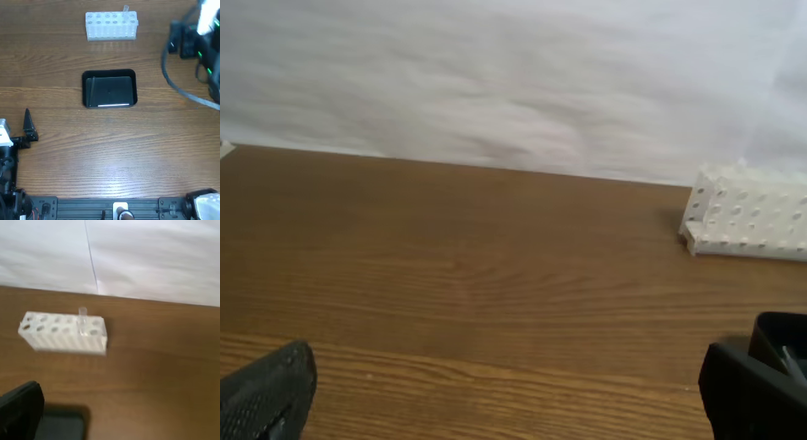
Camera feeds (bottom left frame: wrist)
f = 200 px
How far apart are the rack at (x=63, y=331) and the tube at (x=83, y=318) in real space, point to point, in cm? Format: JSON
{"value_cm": 5.0}
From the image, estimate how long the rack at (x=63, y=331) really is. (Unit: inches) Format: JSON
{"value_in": 7.5}
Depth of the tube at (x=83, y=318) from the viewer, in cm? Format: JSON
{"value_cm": 44.3}
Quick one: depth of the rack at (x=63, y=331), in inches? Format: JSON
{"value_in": 17.1}
